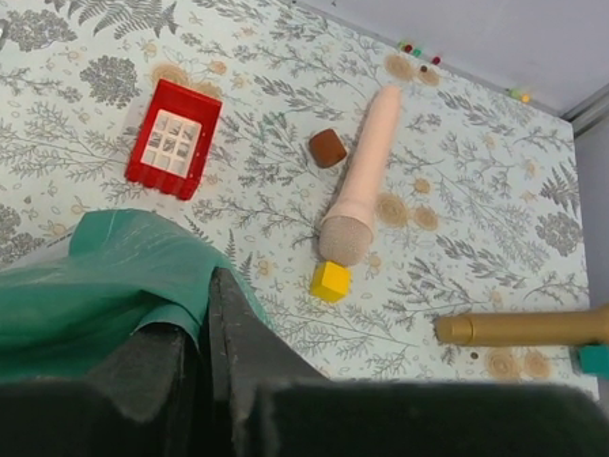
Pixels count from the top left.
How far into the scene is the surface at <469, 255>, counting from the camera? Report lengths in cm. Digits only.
64.7
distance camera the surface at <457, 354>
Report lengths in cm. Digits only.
58.6
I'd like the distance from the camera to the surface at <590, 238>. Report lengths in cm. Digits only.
74.6
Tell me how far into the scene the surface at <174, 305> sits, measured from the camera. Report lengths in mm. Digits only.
114
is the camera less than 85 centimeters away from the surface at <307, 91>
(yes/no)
Yes.
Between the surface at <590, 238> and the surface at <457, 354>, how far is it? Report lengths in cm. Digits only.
26.9
